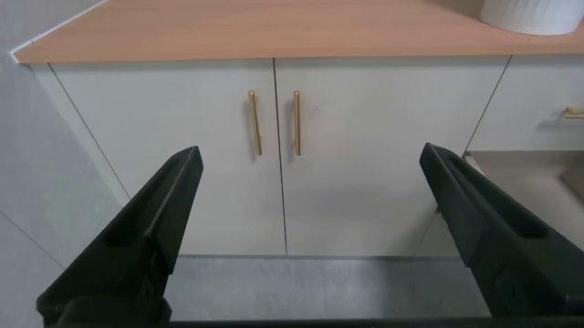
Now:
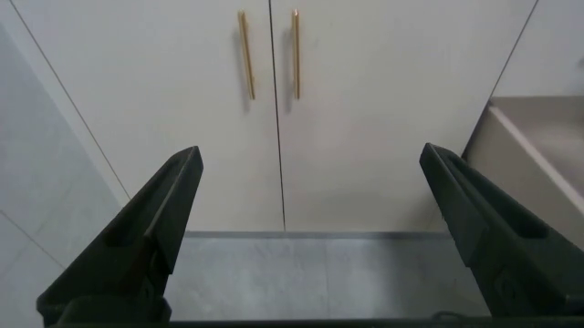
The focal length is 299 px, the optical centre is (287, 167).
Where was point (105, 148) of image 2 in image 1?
[128, 188]
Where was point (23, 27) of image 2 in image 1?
[66, 99]
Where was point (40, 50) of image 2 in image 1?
[78, 115]
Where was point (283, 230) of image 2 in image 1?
[285, 253]
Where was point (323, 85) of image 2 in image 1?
[321, 141]
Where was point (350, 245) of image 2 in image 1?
[347, 265]
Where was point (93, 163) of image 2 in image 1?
[116, 200]
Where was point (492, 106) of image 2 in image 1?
[467, 155]
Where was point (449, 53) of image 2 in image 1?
[429, 118]
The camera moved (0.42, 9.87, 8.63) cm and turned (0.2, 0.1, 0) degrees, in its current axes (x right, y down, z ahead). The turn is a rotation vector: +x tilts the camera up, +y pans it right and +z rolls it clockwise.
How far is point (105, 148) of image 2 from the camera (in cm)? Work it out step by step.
Match in image 1: (128, 188)
Lens distortion: small
With the camera's turn undone = (128, 188) rotated by (-0.2, -0.1, 0) degrees = (127, 189)
Disparity in y = 189 - 148 = 41 px
Pixels from centre = 189 - 167 = 22 px
Depth = (focal length · move down - pixels from centre · move ahead) / disparity = (299 · 9.87 - 22 · 8.63) / 41 = (2951.13 - 189.86) / 41 = 2761.27 / 41 = 67.3 cm
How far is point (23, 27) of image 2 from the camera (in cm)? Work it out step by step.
Match in image 1: (66, 99)
Lens distortion: small
With the camera's turn undone = (66, 99) rotated by (-0.2, -0.1, 0) degrees = (65, 100)
Disparity in y = 100 - 27 = 73 px
Pixels from centre = 100 - 167 = -67 px
Depth = (focal length · move down - pixels from centre · move ahead) / disparity = (299 · 9.87 - (-67) · 8.63) / 73 = (2951.13 - (-578.21)) / 73 = 3529.34 / 73 = 48.3 cm
